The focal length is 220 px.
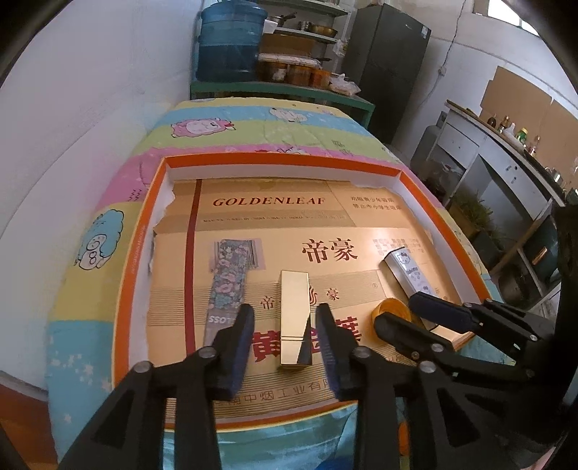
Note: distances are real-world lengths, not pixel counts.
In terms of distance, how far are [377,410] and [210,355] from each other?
2.41 inches

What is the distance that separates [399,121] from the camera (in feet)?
5.68

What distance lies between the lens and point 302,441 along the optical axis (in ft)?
0.30

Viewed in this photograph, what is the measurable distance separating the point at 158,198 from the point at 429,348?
229 millimetres

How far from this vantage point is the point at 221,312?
11.6cm

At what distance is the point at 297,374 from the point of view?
12.0 cm

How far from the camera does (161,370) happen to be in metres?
0.07

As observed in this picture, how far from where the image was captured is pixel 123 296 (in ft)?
0.33

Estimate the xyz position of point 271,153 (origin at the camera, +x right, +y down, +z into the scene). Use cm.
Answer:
(-1.6, -10.4, 21.8)

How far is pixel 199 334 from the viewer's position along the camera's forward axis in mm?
122

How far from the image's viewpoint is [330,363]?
81 mm

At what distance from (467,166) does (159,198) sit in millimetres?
1425

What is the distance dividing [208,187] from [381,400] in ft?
0.74

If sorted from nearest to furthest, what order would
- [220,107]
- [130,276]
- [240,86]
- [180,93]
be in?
[130,276] < [220,107] < [180,93] < [240,86]

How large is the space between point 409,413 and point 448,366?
0.106 ft

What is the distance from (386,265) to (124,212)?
257 mm

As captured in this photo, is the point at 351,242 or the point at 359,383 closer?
the point at 359,383

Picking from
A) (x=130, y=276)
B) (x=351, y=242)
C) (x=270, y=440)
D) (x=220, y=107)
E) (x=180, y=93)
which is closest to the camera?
(x=270, y=440)

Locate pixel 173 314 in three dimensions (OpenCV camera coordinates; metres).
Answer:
(-0.073, 0.040, 0.126)

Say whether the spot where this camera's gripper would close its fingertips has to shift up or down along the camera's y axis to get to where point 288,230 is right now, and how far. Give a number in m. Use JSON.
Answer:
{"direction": "up", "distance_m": 0.053}

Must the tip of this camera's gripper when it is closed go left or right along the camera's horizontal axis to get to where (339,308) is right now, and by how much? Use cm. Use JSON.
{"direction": "right", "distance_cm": 3.8}

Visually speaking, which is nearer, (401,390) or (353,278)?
(401,390)

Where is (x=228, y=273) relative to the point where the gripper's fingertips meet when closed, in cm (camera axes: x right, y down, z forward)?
(-3.5, -2.2, 0.0)

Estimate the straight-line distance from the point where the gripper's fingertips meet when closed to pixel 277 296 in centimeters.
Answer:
1.9

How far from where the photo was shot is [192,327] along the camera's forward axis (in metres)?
0.12

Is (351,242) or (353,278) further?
(351,242)

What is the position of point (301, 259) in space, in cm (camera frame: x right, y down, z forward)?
(1.2, 0.6, 17.0)
